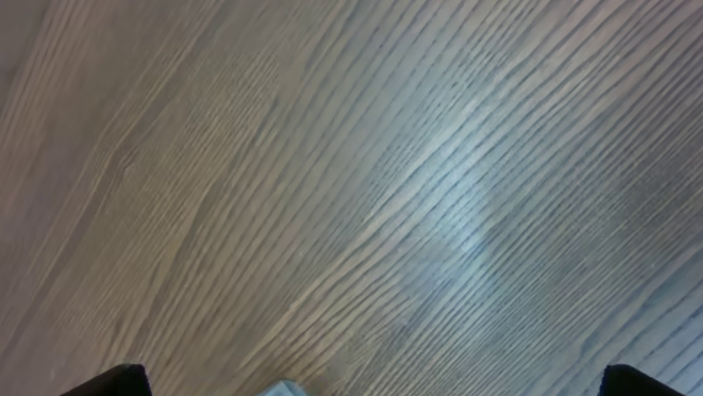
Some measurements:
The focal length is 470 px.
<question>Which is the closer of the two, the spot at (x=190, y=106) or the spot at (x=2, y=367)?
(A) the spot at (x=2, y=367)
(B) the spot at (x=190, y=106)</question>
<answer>B</answer>
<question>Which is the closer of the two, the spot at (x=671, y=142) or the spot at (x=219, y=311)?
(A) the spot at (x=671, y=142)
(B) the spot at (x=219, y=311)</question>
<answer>A</answer>
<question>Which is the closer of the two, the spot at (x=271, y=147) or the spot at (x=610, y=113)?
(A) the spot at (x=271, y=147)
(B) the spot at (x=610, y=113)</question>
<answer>B</answer>
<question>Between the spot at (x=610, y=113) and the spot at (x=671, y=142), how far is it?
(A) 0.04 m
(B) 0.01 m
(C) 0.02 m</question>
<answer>A</answer>
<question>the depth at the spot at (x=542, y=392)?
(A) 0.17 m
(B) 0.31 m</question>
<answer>B</answer>
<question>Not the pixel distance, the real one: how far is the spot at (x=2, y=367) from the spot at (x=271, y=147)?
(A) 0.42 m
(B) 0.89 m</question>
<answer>A</answer>
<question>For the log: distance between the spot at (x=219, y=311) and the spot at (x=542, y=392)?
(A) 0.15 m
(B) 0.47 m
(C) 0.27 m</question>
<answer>C</answer>
